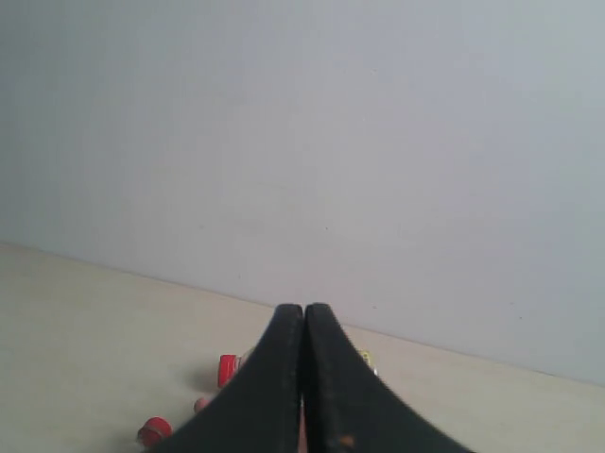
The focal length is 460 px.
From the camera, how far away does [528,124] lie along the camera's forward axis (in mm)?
625

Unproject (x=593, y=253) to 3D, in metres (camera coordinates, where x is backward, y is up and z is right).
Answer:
(-0.640, -0.061, 0.398)

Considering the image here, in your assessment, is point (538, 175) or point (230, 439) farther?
point (538, 175)

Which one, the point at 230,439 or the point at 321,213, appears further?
the point at 321,213

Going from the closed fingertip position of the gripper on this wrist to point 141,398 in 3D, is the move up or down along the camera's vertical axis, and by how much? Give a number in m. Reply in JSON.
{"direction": "down", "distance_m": 0.205}

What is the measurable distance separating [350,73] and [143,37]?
14.23 inches

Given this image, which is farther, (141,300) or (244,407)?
(141,300)

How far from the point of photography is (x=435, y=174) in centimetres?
68.1

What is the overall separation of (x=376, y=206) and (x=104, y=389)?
45.4cm

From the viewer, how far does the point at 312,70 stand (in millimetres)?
702

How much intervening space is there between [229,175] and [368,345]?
364 mm

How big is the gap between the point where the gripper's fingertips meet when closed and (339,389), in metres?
0.043

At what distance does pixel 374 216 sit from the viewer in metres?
0.731

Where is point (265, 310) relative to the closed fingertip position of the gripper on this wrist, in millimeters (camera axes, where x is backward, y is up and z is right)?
(-703, -149, -62)

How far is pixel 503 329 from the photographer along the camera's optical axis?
2.330 ft

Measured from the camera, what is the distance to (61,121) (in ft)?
2.908

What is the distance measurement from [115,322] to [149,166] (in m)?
0.278

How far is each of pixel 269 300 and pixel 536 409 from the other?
17.24 inches

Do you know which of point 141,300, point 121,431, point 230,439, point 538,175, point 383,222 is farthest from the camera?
point 141,300

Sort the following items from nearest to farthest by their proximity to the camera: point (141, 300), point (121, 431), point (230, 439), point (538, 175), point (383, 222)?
1. point (230, 439)
2. point (121, 431)
3. point (538, 175)
4. point (383, 222)
5. point (141, 300)

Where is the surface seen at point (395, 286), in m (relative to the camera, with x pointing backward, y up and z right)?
(-0.750, -0.125, 0.152)

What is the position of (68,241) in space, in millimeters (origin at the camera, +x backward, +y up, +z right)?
(-963, -67, -476)

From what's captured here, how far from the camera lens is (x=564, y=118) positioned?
1.998 feet

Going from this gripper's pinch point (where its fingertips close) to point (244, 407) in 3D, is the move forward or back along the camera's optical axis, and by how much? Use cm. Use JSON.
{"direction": "back", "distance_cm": 4.9}

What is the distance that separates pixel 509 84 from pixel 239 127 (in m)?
0.406

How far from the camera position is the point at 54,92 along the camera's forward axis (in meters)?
0.875

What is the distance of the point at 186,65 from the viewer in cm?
77.2
